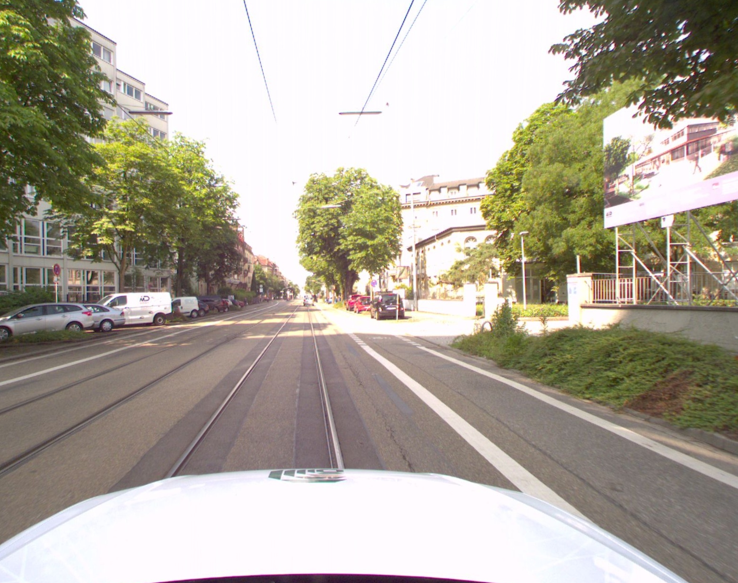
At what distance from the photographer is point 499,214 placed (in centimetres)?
3853

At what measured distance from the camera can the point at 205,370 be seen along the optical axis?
8981 mm

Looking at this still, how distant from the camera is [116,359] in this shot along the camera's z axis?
35.2ft

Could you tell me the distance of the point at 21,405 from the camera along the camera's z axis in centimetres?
593

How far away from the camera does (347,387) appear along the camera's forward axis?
24.9 ft

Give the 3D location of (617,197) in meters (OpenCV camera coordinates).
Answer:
(7.51, -2.89, 15.68)

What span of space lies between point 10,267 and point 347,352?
3076 cm

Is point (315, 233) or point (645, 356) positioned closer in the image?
point (645, 356)

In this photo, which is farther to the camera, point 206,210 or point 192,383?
point 206,210

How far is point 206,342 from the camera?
1470 cm

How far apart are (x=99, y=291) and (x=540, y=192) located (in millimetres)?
36167

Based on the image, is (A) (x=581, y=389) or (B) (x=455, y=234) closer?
(A) (x=581, y=389)

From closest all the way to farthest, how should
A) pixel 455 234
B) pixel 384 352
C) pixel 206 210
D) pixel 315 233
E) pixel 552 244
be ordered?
pixel 384 352, pixel 552 244, pixel 206 210, pixel 455 234, pixel 315 233

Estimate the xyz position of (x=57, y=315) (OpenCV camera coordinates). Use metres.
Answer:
(-13.13, 0.97, 17.46)

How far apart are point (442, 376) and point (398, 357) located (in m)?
2.73

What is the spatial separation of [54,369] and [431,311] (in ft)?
91.3

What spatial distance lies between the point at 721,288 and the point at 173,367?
12562 millimetres

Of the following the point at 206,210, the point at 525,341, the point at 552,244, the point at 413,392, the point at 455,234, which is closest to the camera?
the point at 413,392

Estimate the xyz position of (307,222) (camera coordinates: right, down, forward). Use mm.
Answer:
(-6893, -7225, 48266)

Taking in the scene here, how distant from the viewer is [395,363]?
1024 cm

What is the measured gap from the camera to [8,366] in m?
10.0

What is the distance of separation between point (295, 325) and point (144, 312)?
9270 mm

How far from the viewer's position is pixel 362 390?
24.1 ft
